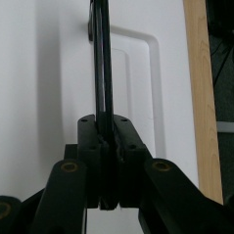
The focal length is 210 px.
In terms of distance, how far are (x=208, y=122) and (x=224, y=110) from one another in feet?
3.828

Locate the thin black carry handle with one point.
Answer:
(102, 59)

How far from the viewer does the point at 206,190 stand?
0.402m

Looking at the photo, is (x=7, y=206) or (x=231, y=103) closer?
(x=7, y=206)

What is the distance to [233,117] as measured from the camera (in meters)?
1.506

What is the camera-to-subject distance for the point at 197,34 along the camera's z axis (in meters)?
0.420

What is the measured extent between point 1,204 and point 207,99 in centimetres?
41.8

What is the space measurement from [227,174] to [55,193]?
1.566 metres

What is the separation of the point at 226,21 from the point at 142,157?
1594 millimetres

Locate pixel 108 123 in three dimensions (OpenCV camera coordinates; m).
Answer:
(-0.004, 0.003, 0.099)

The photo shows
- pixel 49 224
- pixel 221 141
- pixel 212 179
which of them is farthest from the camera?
pixel 221 141

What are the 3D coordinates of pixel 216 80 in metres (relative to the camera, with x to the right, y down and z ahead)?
(0.621, -0.229, 1.450)

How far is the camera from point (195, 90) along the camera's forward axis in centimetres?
40.7

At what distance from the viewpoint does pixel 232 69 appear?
1539 millimetres

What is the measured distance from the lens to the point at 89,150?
80 millimetres

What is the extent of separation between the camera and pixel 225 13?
4.598 feet

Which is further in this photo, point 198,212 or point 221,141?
point 221,141

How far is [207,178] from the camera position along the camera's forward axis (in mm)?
405
